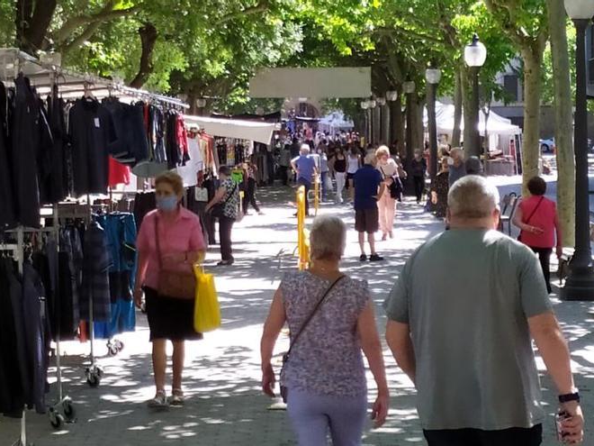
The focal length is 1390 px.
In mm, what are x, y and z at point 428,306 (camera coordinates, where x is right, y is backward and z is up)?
(490, -5176, -311)

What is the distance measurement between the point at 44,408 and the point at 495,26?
17866 millimetres

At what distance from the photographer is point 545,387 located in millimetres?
10229

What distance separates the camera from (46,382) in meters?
8.54

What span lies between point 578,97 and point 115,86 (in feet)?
24.3

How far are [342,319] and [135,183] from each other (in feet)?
31.0

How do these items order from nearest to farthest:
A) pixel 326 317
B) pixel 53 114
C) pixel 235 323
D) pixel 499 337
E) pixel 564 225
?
pixel 499 337, pixel 326 317, pixel 53 114, pixel 235 323, pixel 564 225

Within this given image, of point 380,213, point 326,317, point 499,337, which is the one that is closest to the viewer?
point 499,337

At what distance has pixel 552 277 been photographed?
18.6 metres

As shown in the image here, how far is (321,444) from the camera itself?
19.4 feet

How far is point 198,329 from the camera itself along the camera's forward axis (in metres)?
9.45

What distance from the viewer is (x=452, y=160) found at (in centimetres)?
2532

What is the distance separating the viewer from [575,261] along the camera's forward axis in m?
16.0

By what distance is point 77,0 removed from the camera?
24.9m

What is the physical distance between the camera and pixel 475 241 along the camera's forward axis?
5179 millimetres

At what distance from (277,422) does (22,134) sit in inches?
102

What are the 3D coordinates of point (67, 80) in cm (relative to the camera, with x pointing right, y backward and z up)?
(-164, -994, 101)

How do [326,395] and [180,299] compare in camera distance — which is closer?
[326,395]

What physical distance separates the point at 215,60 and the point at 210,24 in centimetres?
659

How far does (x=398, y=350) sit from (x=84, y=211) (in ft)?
18.6

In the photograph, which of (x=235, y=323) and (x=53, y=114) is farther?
(x=235, y=323)

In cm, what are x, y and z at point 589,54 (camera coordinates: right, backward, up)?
(1142, -5423, 656)

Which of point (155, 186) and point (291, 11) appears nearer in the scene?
point (155, 186)
